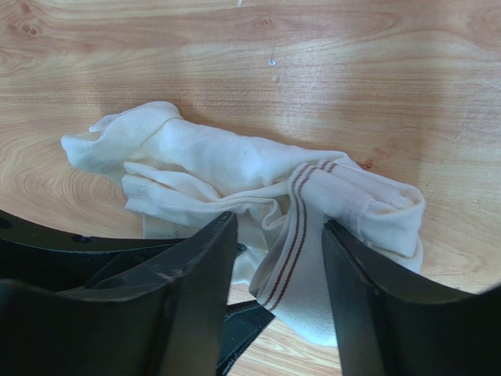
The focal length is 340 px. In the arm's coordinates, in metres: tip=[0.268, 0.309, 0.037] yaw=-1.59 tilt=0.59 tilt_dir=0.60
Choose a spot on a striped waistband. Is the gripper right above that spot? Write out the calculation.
Striped waistband: pixel (299, 226)
Where the gripper would land: (278, 225)
Gap right in the picture ~ 0.012 m
Gap up in the picture ~ 0.005 m
Picture right, in the arm's axes = (cos(yaw), sin(yaw)) = (cos(-1.59), sin(-1.59)) = (-0.019, -1.000)
Picture up, in the arm's axes = (-sin(yaw), cos(yaw)) = (1.000, -0.019)
Move = gap right * picture right + gap up * picture up = 0.012 * (-0.019, -1.000) + 0.005 * (1.000, -0.019) = (0.005, -0.012) m
Target = tip + move = (0.268, 0.309) + (0.005, -0.012) = (0.273, 0.297) m
Length of the move = sqrt(0.005**2 + (-0.012)**2) = 0.013 m
Lined up (within 0.02 m)? 0.013 < 0.02, so yes
